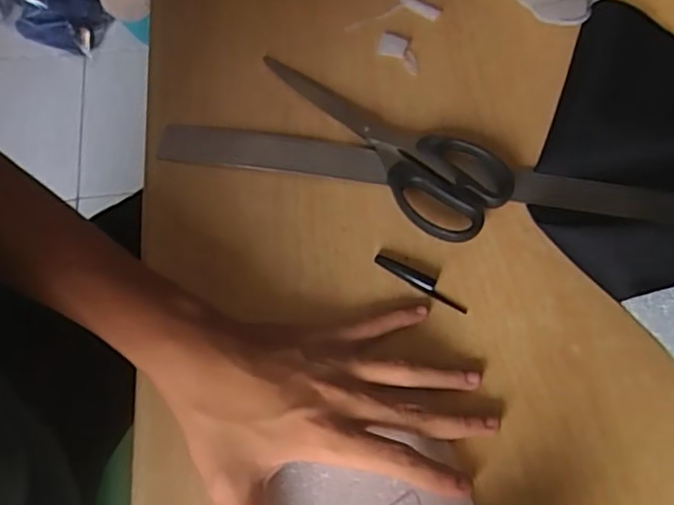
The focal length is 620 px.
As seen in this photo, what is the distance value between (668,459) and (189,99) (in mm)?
380

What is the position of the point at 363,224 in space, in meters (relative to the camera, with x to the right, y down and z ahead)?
(0.017, -0.019, 0.407)

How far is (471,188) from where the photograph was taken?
0.40m

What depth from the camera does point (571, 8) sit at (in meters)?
0.48

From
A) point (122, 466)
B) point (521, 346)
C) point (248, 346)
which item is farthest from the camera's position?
point (122, 466)

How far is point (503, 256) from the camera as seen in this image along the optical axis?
401 mm

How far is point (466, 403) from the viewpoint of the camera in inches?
13.93

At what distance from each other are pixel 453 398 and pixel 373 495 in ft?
0.23

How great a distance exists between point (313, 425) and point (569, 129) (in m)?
0.28

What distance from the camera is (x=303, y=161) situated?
421mm

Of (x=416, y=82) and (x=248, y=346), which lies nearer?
(x=248, y=346)

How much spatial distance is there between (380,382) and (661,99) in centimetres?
30.8

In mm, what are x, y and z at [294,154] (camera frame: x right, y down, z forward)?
(-29, -68, 425)

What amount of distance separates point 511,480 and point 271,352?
0.15 metres

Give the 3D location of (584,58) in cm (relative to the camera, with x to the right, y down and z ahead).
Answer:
(18.5, -14.5, 45.9)

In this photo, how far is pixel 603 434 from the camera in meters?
0.35

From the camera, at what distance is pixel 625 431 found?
0.35 metres

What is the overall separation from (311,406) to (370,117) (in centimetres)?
22.7

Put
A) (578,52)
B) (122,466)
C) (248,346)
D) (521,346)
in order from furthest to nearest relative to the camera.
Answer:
1. (122,466)
2. (578,52)
3. (521,346)
4. (248,346)

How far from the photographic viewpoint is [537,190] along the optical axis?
42.0 cm

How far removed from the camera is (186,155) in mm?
420

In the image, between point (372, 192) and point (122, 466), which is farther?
point (122, 466)

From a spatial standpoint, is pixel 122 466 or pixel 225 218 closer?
pixel 225 218
